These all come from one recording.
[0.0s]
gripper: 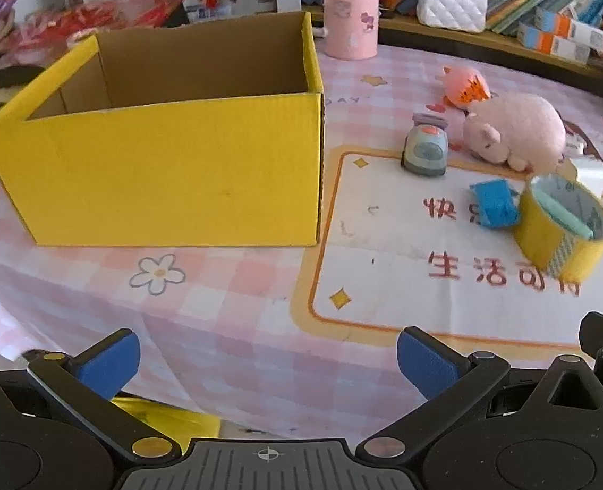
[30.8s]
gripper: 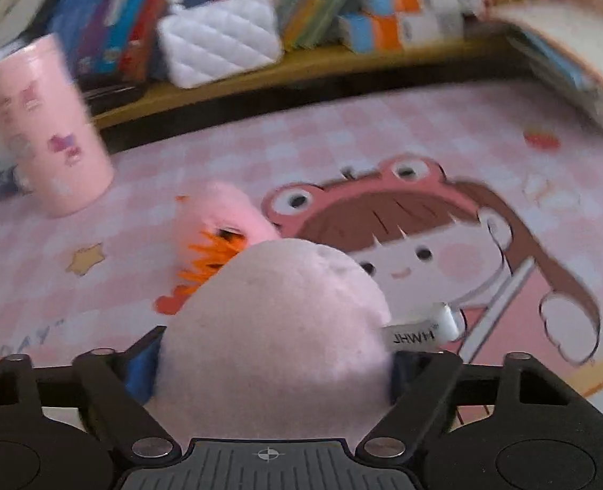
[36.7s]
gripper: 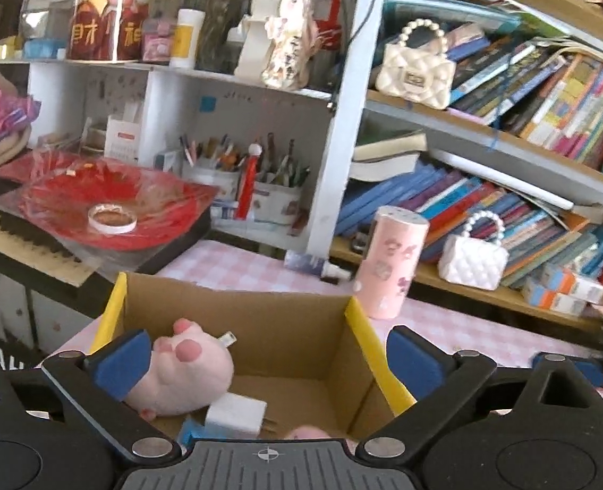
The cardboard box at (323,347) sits 43 cm from the camera.
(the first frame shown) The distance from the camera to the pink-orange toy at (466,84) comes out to 42 cm.
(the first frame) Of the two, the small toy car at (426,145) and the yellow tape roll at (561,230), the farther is the small toy car.
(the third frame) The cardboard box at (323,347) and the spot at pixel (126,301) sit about 22 cm from each other.
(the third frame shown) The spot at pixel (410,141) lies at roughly 69 cm from the camera.
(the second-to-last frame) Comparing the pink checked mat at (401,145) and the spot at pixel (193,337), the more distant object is the pink checked mat at (401,145).
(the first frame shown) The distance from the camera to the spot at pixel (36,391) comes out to 8 cm.
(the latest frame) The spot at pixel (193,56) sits 72 cm from the camera.
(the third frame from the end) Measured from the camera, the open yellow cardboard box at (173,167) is 24 cm away.
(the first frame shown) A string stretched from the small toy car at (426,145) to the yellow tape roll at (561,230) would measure 14 cm.
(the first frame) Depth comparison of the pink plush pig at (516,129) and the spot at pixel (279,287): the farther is the pink plush pig at (516,129).
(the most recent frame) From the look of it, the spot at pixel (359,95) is 62 cm from the camera.
